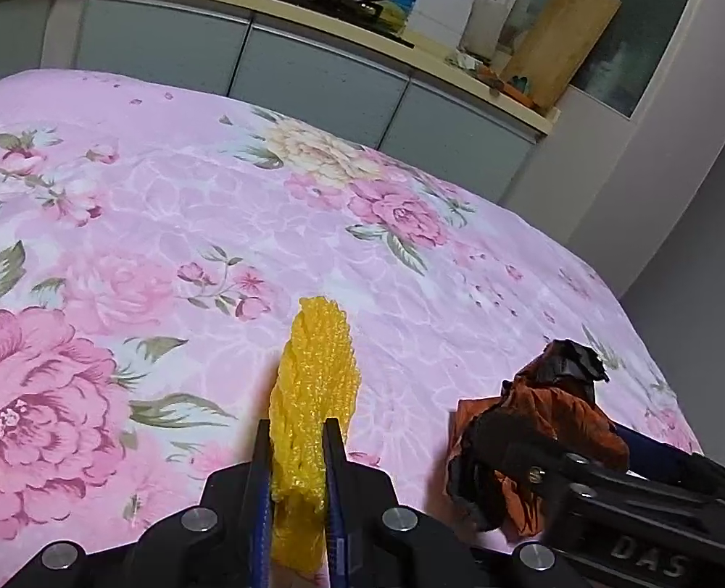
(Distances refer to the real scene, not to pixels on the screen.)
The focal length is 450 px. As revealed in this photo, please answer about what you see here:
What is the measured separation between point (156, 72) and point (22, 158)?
30.30 inches

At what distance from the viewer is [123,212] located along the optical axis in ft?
0.618

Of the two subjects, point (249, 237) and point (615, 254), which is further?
point (615, 254)

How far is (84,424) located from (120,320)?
4.6cm

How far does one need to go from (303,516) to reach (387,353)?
0.372ft

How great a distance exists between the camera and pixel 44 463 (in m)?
0.096

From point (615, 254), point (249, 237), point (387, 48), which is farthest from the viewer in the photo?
point (615, 254)

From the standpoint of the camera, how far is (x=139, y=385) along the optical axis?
0.432ft

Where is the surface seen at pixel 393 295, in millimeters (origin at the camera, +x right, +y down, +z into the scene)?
(16, 0, 239)

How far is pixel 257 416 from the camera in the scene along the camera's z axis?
0.146m

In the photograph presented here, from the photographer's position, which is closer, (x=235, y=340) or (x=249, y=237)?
(x=235, y=340)

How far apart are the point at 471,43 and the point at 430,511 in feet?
4.952

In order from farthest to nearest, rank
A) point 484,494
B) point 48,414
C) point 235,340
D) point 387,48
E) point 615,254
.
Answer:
point 615,254, point 387,48, point 235,340, point 484,494, point 48,414

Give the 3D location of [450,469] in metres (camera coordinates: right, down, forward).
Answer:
(0.034, 0.064, 0.154)

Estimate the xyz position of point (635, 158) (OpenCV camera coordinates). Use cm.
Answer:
(59.7, -29.4, 80.3)

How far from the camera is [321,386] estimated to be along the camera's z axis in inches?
4.62

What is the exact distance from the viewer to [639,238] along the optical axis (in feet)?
3.086

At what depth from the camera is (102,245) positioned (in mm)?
167

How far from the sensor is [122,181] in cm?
20.4

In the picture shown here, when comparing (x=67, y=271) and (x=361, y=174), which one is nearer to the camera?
(x=67, y=271)

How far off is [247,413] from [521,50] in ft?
4.343

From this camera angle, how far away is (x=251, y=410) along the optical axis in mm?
147

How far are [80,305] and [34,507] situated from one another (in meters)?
0.079
